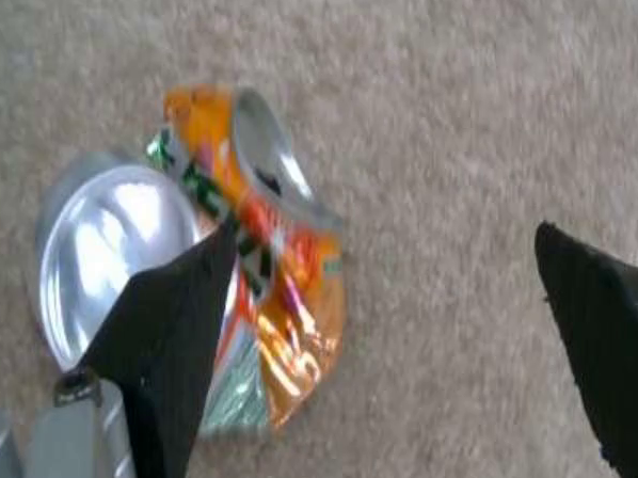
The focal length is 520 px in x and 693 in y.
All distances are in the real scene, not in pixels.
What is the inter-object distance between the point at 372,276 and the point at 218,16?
113 mm

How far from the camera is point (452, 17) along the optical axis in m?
0.269

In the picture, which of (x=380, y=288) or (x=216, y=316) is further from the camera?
(x=380, y=288)

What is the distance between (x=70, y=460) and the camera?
70 mm

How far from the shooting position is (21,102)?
0.207m

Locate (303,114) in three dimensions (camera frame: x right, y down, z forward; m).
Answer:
(-0.007, -0.042, 0.232)

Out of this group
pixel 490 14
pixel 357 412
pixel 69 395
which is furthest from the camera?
pixel 490 14

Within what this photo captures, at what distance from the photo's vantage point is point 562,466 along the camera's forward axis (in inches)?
8.21

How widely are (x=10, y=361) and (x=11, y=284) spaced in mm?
21

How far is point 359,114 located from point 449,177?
48 mm

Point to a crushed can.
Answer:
(257, 252)

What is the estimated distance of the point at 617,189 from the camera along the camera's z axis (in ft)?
0.849

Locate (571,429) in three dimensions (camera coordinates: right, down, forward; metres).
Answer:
(0.108, 0.061, 0.214)

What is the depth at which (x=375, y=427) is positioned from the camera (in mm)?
198

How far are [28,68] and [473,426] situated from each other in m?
0.209

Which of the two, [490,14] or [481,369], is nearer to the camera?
[481,369]

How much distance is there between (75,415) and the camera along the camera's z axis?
7.5 cm

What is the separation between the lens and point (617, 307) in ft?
0.316
